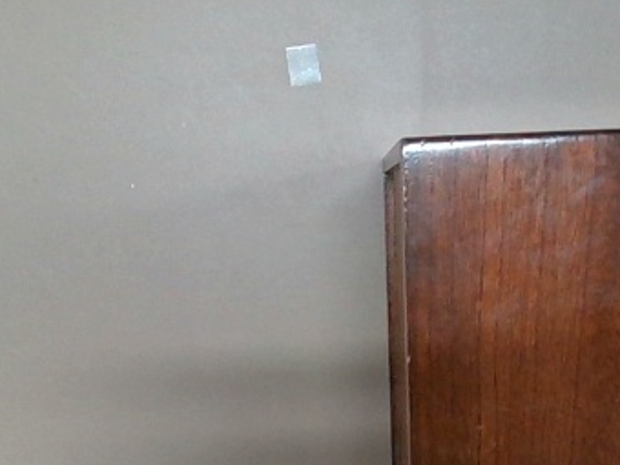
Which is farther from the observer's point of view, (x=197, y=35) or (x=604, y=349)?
(x=197, y=35)

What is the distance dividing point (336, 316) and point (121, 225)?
7.40 inches

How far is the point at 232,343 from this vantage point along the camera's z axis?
57.3 cm

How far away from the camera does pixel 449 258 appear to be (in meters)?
0.357

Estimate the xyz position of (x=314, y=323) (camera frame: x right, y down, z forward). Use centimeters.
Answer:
(0.4, 7.5, 56.9)

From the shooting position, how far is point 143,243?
0.572 m

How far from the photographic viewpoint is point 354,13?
55.7 centimetres

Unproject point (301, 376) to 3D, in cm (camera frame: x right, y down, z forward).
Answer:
(-0.7, 11.9, 57.1)

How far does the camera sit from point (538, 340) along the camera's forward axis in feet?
1.171

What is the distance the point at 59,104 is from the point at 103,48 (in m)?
0.056

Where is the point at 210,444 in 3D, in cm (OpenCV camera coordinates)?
(-8.3, 17.7, 57.7)

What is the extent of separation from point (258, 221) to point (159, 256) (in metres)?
0.085

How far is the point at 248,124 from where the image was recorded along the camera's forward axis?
1.851ft

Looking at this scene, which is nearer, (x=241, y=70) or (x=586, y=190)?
(x=586, y=190)

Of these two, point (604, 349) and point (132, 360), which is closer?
point (604, 349)

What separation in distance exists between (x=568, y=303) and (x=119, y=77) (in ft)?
1.258

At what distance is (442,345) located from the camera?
0.359 metres

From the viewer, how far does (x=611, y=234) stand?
1.159ft

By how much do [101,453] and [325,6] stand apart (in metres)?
0.404

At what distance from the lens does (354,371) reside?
22.42 inches

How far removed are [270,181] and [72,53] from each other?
0.603 ft
